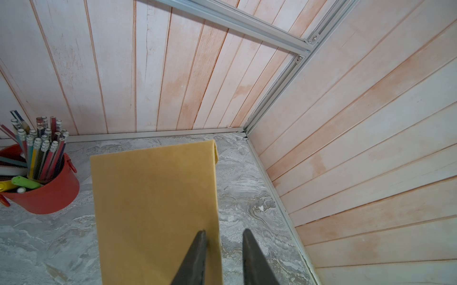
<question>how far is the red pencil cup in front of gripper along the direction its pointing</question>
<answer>About 156 mm.</answer>
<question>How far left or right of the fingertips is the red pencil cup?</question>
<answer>Maybe 328 mm left.</answer>
